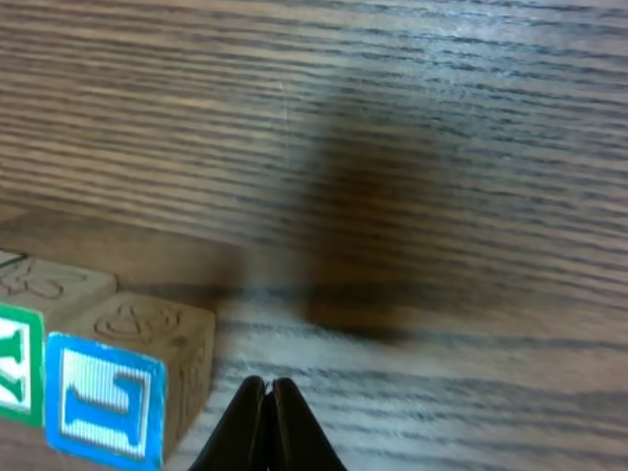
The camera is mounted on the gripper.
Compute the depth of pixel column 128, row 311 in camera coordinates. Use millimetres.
Roughly 111 millimeters
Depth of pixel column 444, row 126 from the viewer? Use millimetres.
Roughly 104 millimeters
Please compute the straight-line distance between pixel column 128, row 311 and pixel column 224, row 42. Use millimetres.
Roughly 71 millimeters
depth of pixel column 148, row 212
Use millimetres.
Roughly 117 millimeters
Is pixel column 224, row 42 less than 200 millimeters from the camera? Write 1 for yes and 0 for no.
1
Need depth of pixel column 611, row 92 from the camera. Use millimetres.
Roughly 98 millimeters
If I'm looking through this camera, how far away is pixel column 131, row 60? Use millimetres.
Roughly 110 millimeters
